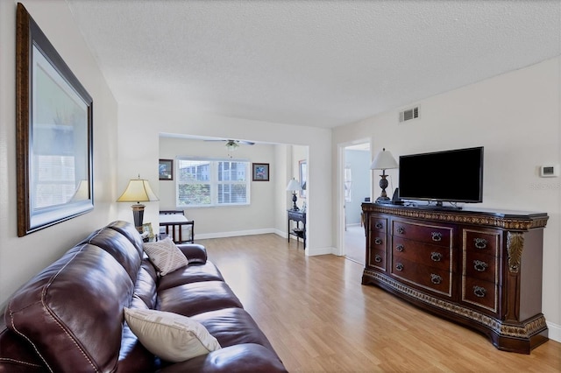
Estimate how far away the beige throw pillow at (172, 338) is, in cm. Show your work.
Edges: (125, 321), (220, 345)
Physical size: about 38.5 cm
Apparent size = sqrt((220 - 125)^2 + (345 - 321)^2) = 98 px
Focal length: about 270 px
Distance from the camera = focal length * physical size / apparent size = 270 * 38.5 / 98 = 106.1 cm
